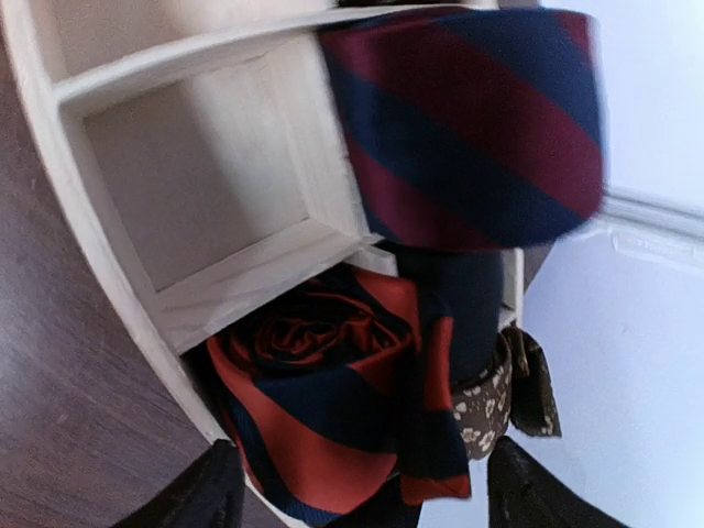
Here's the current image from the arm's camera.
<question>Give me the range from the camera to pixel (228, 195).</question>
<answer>Roughly 13.8 centimetres</answer>
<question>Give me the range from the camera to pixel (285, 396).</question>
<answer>Roughly 9.4 centimetres</answer>
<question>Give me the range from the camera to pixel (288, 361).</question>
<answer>Roughly 10.3 centimetres</answer>
